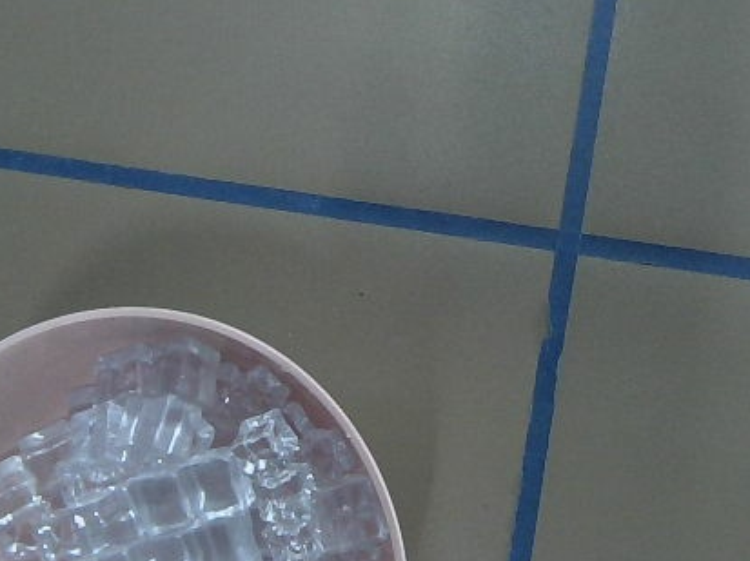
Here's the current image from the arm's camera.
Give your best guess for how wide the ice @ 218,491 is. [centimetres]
2.3 cm

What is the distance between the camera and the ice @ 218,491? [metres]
0.329 m

